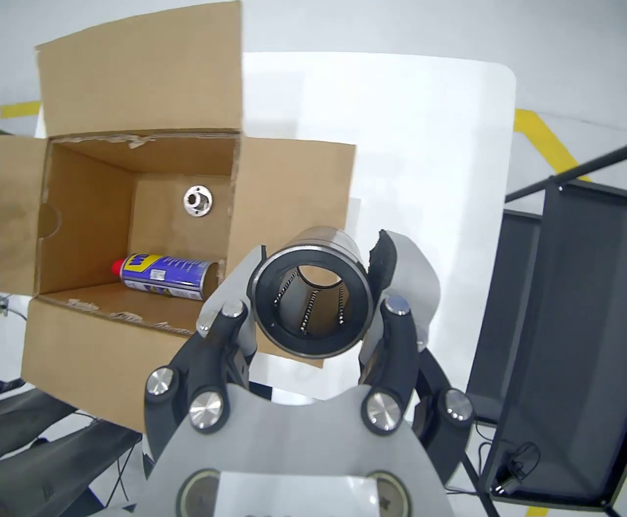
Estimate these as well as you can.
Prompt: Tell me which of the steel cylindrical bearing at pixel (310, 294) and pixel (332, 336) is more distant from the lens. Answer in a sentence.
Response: Comparing how far the steel cylindrical bearing at pixel (310, 294) and pixel (332, 336) are from the camera, the farther is the steel cylindrical bearing at pixel (310, 294).

